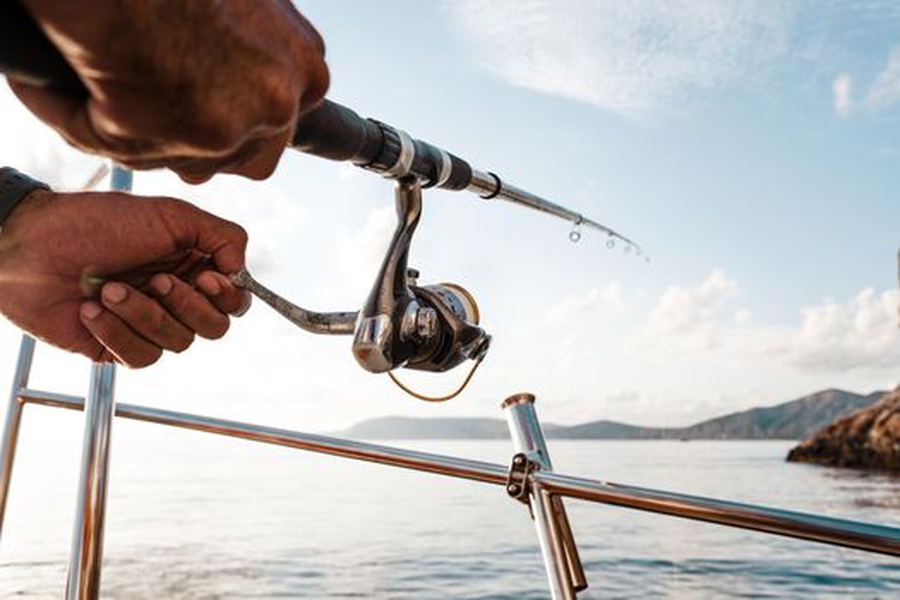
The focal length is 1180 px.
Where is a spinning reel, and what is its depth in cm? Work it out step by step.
Location: (398, 311)
Opposite edges: (234, 276), (487, 342)
Size in pixels = sqrt((487 - 234)^2 + (342 - 276)^2) = 261 px
True size ≈ 15.5 cm
Distance = focal length * true size / size in pixels = 1180 * 15.5 / 261 = 70.1 cm
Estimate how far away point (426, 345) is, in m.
0.704
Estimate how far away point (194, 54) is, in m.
0.459
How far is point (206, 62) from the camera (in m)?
0.462
